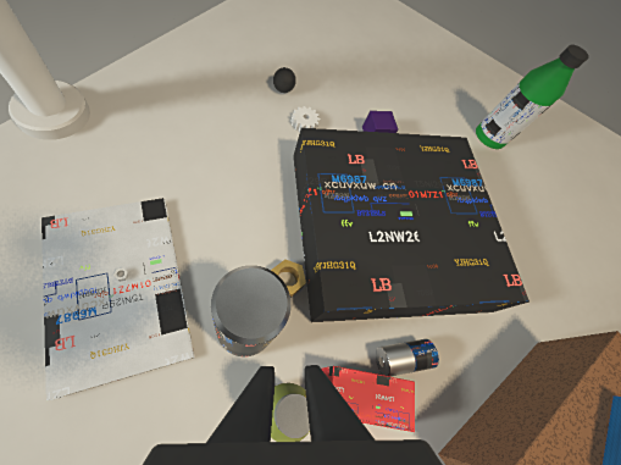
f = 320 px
how much further does the gripper need to advance to be level with the battery at (x=406, y=358)
[cm]
around 21.1 centimetres
Is the gripper going to be short of the nut at (x=294, y=271) even after moving 30 centimetres in the direction it points?
no
In the wrist camera, up or down from the end effector centerline, how far is the box at (x=399, y=228)? [cm]
up by 6.6 centimetres
Give the two-axis move, ignoring depth, that centers the gripper on the nut at (x=118, y=271). [cm]
left by 18.9 centimetres and up by 1.8 centimetres
